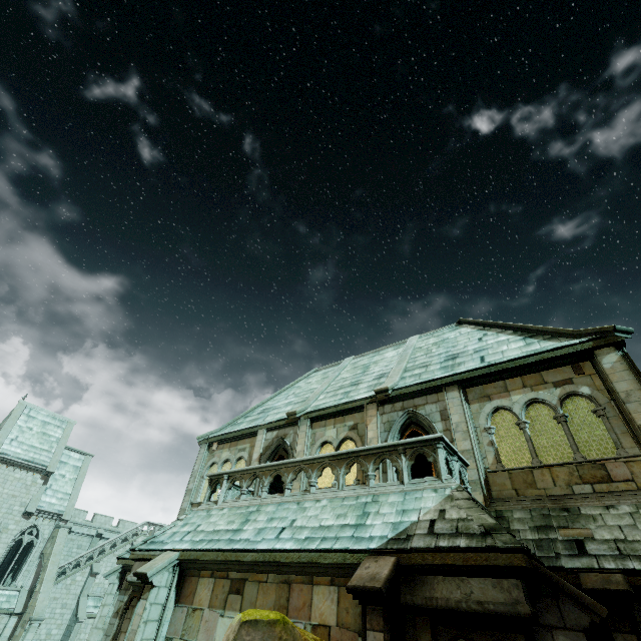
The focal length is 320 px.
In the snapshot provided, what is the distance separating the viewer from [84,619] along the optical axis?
28453 millimetres

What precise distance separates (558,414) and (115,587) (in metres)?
18.2

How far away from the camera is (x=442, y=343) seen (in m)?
15.7

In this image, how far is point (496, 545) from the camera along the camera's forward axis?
538cm

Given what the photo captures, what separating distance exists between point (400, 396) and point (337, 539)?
235 inches

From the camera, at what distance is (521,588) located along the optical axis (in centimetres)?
507

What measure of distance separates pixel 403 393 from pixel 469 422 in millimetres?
2498

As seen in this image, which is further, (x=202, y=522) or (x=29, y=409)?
(x=29, y=409)

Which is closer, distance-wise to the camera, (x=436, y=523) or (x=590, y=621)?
(x=590, y=621)

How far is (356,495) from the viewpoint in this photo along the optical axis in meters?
8.42

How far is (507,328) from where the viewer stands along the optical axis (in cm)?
1352

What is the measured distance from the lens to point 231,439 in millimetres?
16688

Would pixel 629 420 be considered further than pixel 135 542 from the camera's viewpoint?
No

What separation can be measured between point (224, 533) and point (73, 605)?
3472 centimetres

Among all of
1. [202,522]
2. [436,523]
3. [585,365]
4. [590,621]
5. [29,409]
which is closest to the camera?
[590,621]

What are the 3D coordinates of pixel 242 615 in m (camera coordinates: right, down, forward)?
(-1.24, 4.73, 5.14)

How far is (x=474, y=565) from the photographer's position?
17.8 ft

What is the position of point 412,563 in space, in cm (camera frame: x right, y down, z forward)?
(170, 451, 595)

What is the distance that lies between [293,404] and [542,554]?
39.9ft

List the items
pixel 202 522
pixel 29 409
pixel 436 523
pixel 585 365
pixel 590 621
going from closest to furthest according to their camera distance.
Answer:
pixel 590 621 → pixel 436 523 → pixel 585 365 → pixel 202 522 → pixel 29 409

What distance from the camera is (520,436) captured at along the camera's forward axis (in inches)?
793

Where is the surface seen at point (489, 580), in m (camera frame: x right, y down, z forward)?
(2.81, 4.33, 5.34)

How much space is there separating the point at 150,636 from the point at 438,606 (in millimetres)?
7681
